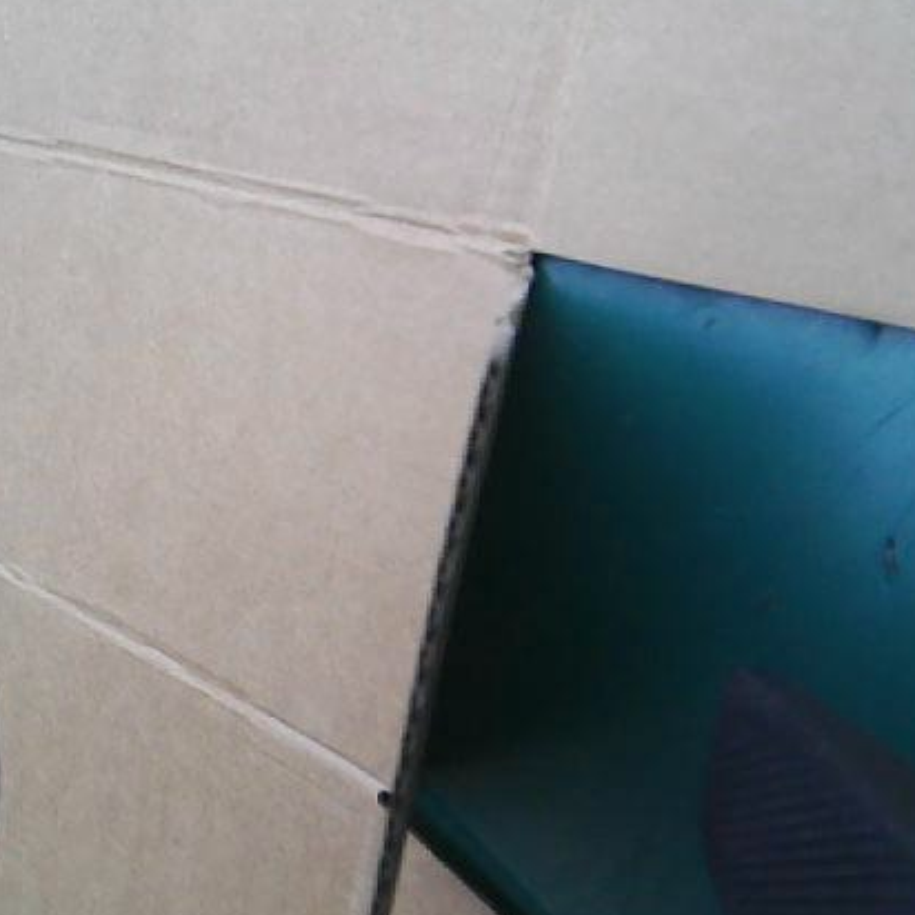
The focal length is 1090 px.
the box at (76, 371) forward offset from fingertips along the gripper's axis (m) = 0.137
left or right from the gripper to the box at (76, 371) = left
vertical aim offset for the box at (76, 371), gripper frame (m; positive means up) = +0.002
